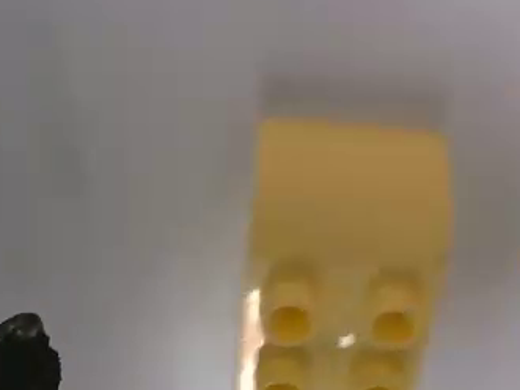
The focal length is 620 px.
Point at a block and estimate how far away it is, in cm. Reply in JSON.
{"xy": [351, 208], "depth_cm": 9.2}
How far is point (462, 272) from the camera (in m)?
0.124
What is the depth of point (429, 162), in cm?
10.1
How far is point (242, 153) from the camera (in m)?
0.109
